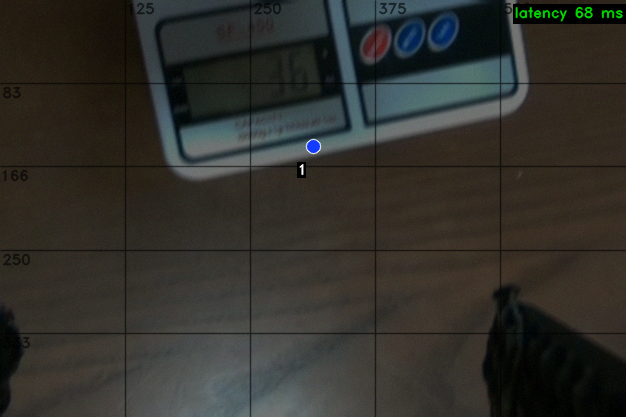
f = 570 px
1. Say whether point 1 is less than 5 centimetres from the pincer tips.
nope
